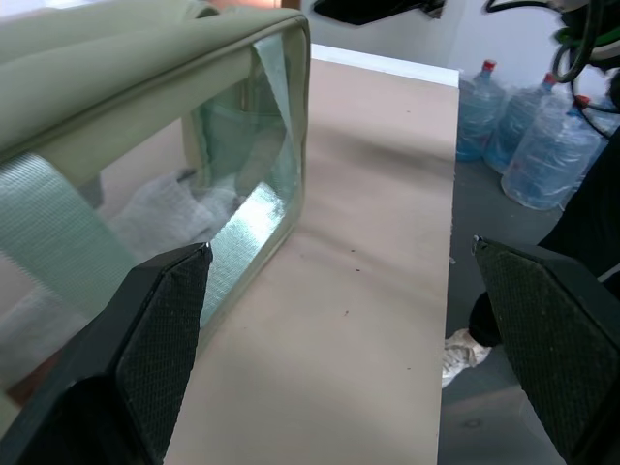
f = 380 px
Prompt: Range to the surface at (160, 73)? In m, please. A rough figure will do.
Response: 0.13 m.

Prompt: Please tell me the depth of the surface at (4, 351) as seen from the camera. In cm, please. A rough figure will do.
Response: 17 cm.

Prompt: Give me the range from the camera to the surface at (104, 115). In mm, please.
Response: 115 mm.

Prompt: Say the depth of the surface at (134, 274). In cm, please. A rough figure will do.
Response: 8 cm.

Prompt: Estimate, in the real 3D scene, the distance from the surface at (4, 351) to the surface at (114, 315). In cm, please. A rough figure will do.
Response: 15 cm.

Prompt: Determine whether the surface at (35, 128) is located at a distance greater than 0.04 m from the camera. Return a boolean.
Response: True

